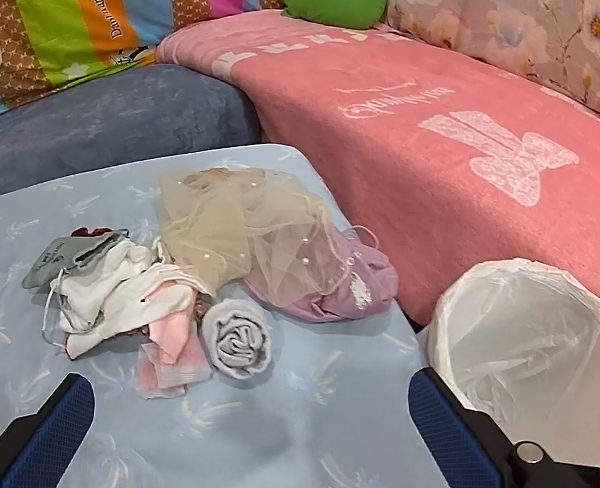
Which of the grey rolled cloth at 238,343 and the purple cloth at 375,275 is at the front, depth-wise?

The grey rolled cloth

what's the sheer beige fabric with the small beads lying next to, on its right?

It's lying next to a purple cloth item, partly overlapping it.

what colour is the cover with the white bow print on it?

pink

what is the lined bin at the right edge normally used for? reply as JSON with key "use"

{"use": "holding trash"}

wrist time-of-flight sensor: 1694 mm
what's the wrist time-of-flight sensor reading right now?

1694 mm

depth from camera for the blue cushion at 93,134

Around 0.634 m

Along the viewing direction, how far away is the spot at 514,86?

Around 0.774 m

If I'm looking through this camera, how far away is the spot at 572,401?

Around 0.351 m

